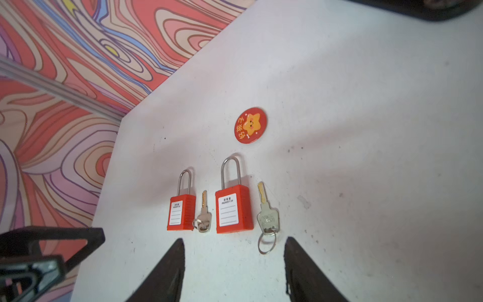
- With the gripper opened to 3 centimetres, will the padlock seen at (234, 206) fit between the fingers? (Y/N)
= N.
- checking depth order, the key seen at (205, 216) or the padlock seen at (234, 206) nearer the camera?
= padlock
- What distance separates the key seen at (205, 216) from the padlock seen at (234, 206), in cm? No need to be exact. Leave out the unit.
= 6
